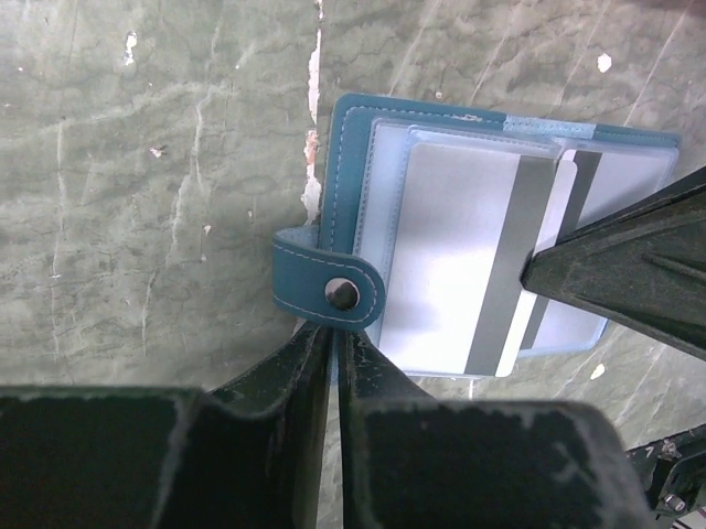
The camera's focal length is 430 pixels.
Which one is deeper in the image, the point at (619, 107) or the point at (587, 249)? the point at (619, 107)
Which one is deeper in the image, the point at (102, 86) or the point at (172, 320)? the point at (172, 320)
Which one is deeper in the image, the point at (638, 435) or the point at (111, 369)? the point at (638, 435)
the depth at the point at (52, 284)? 11.8 cm
